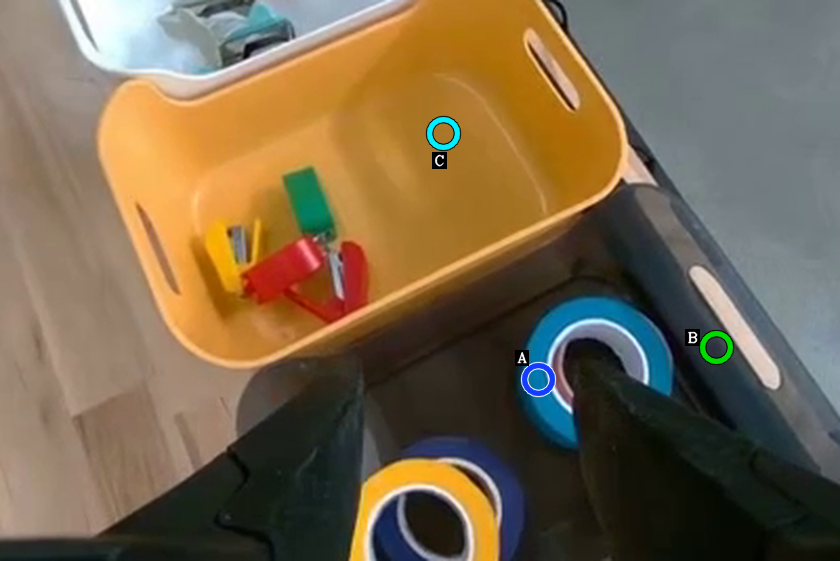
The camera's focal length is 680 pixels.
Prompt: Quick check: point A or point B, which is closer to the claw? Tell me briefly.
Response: Looks like point A.

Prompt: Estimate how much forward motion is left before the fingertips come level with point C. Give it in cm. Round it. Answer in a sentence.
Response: Point C is 28 cm ahead.

